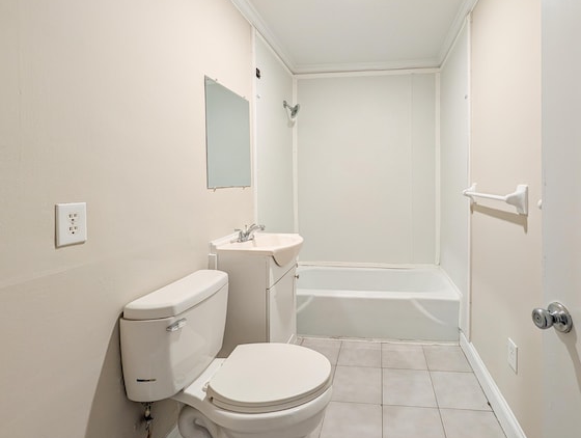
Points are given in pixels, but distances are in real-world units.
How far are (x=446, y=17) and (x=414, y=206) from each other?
5.63ft

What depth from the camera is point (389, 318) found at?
10.1ft

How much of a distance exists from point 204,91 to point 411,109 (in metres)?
2.51

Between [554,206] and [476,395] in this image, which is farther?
[476,395]

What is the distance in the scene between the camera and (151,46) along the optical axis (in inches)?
60.5

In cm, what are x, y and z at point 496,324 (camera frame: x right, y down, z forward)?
(108, 55, 208)

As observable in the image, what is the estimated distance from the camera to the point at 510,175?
1835mm

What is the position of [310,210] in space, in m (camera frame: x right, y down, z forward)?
(0.21, -0.09, 4.12)

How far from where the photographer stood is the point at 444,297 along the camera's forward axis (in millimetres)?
3026

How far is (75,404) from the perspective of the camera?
115cm

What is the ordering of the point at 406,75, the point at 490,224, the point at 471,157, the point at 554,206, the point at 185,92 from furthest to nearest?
1. the point at 406,75
2. the point at 471,157
3. the point at 490,224
4. the point at 185,92
5. the point at 554,206

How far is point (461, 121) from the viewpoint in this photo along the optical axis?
293cm

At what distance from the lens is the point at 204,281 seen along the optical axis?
1.68 metres

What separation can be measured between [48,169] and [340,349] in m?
2.41

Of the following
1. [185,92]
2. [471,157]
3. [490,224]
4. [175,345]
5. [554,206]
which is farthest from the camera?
[471,157]

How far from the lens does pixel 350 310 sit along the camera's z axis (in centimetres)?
313

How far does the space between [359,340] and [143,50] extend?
2507 mm

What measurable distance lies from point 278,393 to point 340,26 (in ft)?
8.69

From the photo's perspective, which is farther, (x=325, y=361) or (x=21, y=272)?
(x=325, y=361)

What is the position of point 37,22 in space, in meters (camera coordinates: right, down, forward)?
(-0.65, -0.51, 1.00)

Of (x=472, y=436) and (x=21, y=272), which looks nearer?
(x=21, y=272)

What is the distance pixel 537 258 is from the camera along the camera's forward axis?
1.52 m

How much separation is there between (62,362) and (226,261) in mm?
1008
